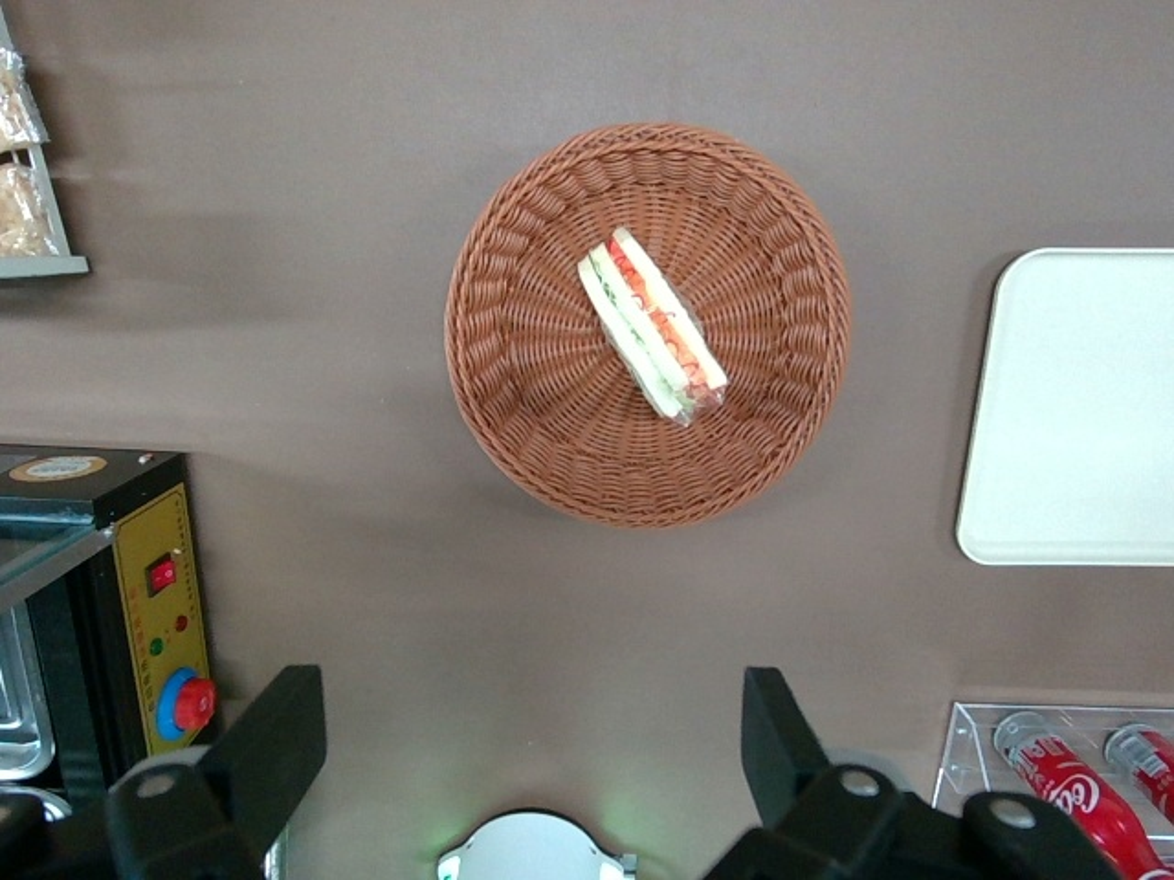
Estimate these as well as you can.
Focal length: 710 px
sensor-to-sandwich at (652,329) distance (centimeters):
47.0
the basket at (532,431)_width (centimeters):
28.9
